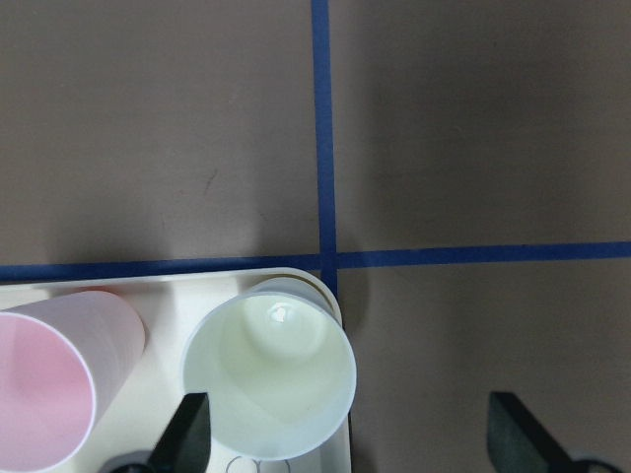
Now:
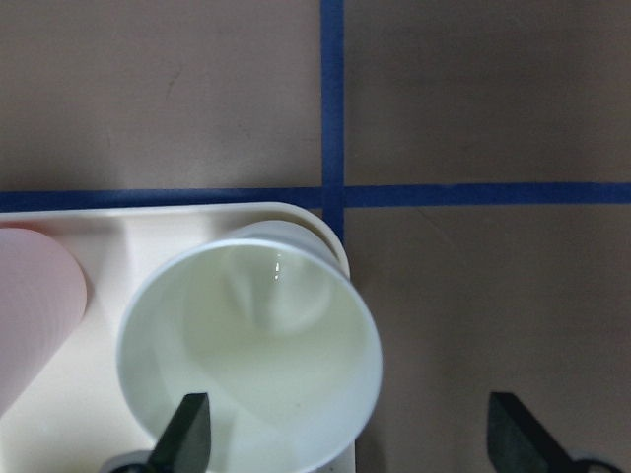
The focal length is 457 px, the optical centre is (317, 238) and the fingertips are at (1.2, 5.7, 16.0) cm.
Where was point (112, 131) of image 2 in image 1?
[166, 218]
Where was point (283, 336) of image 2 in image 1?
[291, 362]
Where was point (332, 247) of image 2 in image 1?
[327, 298]
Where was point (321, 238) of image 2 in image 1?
[319, 291]
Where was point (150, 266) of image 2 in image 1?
[192, 316]
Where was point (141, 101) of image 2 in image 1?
[187, 196]
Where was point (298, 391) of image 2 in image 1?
[300, 402]
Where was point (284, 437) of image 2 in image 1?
[293, 430]
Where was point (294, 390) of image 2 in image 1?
[297, 401]
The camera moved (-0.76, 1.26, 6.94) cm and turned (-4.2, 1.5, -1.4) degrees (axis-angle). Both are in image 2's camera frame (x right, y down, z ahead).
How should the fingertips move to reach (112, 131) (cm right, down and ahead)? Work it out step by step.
In image 1: (166, 218)
Lens distortion: small
Without the rotation = (166, 218) rotated by (4.2, -1.5, 1.4) degrees = (153, 180)
Parallax in y = 180 − 131 = 49 px
Pixels from centre = 180 − 238 = -58 px
Depth = (focal length × move down − pixels from centre × move ahead) / parallax = (457 × 1.26 − (-58) × 6.94) / 49 = (575.82 − (-402.52)) / 49 = 978.34 / 49 = 20.0 cm
Right of the camera = (x − centre x) × depth / focal length = (112 − 317) × 20.0 / 457 = -9.0 cm
Down from the camera = (y − centre y) × depth / focal length = (131 − 238) × 20.0 / 457 = -4.7 cm
Offset = (right, down, depth) − fingertips = (-9.0, -4.7, 20.0) − (1.2, 5.7, 16.0) = (-10.2, -10.4, 4.0) cm
If I closed now, would that point be between the fingertips? no
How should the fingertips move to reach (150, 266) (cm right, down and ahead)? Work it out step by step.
In image 1: (192, 316)
Lens distortion: small
Without the rotation = (192, 316) rotated by (4.2, -1.5, 1.4) degrees = (179, 279)
Parallax in x = 179 − 150 = 29 px
Pixels from centre = 179 − 317 = -138 px
Depth = (focal length × move right − pixels from centre × move ahead) / parallax = (457 × (-0.76) − (-138) × 6.94) / 29 = (-347.32 − (-957.72)) / 29 = 610.4 / 29 = 21.0 cm
Right of the camera = (x − centre x) × depth / focal length = (150 − 317) × 21.0 / 457 = -7.7 cm
Down from the camera = (y − centre y) × depth / focal length = (266 − 238) × 21.0 / 457 = 1.3 cm
Offset = (right, down, depth) − fingertips = (-7.7, 1.3, 21.0) − (1.2, 5.7, 16.0) = (-8.9, -4.4, 5.0) cm
If I closed now, would that point be between the fingertips? no
